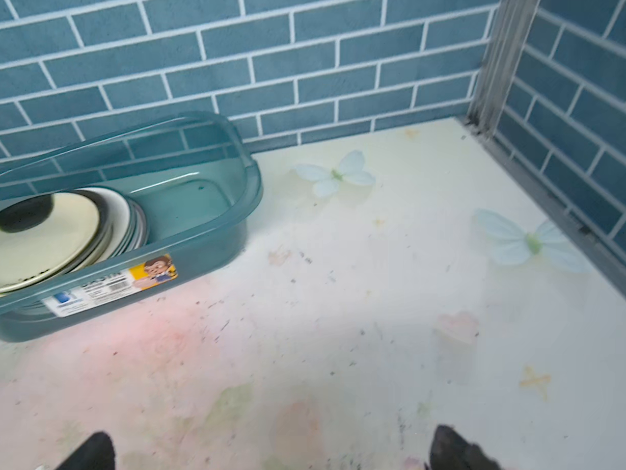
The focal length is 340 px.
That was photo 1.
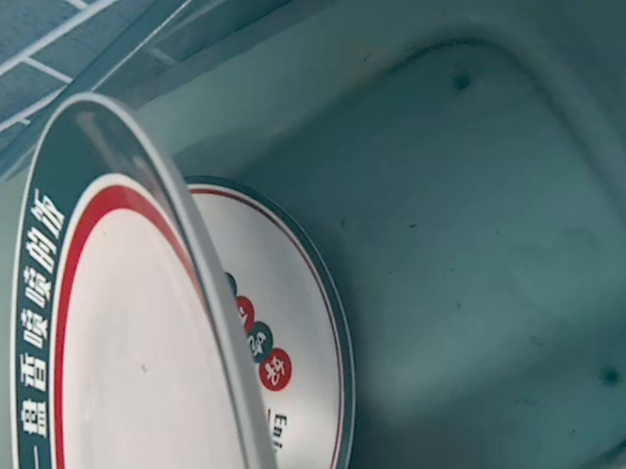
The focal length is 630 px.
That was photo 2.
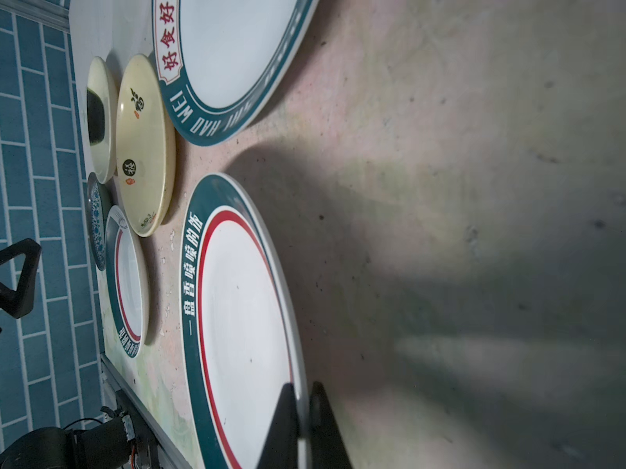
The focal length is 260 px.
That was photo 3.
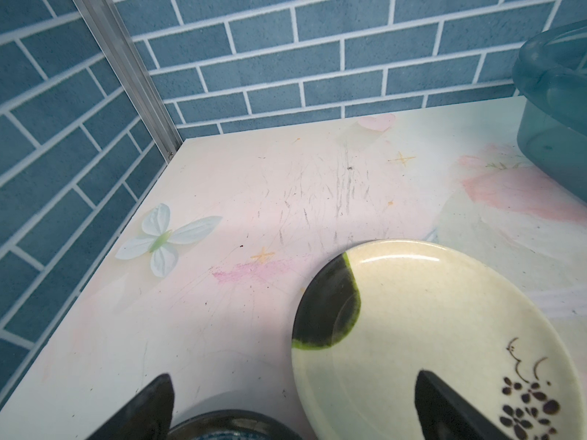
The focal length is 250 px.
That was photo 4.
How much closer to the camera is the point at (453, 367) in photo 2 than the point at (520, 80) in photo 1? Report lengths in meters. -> 0.297
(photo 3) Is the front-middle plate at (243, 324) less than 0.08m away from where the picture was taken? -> nope
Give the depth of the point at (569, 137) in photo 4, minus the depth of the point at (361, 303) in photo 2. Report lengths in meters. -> -0.099
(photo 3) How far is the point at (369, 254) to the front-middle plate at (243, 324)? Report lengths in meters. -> 0.096
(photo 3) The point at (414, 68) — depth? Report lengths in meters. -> 0.094
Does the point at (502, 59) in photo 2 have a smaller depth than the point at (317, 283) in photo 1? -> yep
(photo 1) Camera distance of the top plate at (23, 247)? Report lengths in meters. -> 0.357
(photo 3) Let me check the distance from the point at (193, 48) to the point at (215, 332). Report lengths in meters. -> 0.188
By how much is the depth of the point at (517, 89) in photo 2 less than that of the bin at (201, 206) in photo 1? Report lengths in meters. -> 0.196
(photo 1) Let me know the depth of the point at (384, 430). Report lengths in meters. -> 0.284
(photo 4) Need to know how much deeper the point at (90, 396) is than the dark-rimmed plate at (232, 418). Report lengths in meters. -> 0.035
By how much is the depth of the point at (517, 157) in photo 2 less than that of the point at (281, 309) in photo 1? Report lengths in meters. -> 0.086
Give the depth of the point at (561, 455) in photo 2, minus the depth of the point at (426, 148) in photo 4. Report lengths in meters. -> -0.066
